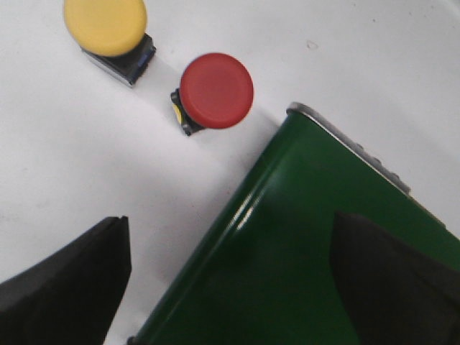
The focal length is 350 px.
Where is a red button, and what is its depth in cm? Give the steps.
Location: (216, 90)
Edge pixels: (202, 54), (221, 129)
Apparent size = sqrt((221 - 202)^2 + (129 - 54)^2) = 77 px
Actual size ≈ 3.9 cm
Distance from the camera = focal length * actual size / apparent size = 350 * 3.9 / 77 = 17.7 cm
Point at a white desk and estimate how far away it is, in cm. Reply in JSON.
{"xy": [87, 165], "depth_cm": 23.8}
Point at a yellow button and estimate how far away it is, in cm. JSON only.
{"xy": [105, 24], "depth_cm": 17.0}
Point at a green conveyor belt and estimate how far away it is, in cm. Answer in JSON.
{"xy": [287, 251], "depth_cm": 19.0}
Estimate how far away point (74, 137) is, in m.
0.24
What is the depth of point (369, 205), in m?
0.20
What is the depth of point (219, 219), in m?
0.19
